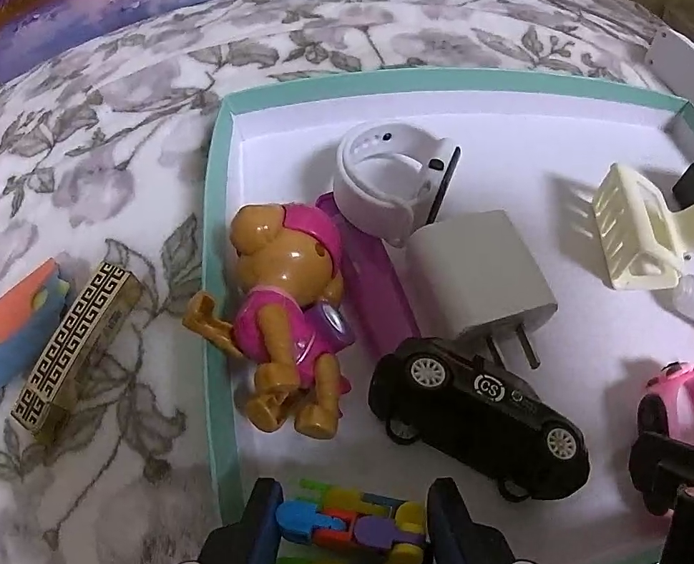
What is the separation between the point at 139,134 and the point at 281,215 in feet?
0.52

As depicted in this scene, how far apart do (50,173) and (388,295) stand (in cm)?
23.8

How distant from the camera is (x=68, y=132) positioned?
0.847 ft

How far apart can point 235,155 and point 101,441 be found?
0.15 m

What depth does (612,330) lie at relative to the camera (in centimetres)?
16.0

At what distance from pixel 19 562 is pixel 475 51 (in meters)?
0.40

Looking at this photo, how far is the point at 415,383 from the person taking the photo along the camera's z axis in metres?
0.12

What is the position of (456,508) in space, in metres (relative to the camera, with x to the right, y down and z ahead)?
(0.025, 0.051, 0.088)

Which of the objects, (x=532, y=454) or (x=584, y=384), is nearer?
(x=532, y=454)

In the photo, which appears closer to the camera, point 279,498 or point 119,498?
point 279,498

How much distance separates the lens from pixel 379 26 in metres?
0.30

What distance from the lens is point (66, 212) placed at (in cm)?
21.8

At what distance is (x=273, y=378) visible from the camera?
11.4 cm

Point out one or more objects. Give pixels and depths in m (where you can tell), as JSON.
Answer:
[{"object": "white watch", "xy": [389, 182]}, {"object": "teal-rimmed white tray", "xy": [219, 288]}, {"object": "white charger", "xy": [479, 283], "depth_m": 0.141}, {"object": "multicolour block toy", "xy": [387, 533], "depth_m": 0.094}, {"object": "pink watch", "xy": [686, 404], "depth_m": 0.141}, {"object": "orange-blue block", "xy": [9, 326], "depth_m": 0.157}]

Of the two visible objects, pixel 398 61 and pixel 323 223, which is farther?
pixel 398 61

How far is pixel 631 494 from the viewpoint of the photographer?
0.411 ft

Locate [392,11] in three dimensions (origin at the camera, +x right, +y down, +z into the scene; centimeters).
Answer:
(3.5, -22.7, 31.3)

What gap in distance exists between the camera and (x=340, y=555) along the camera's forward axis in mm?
97
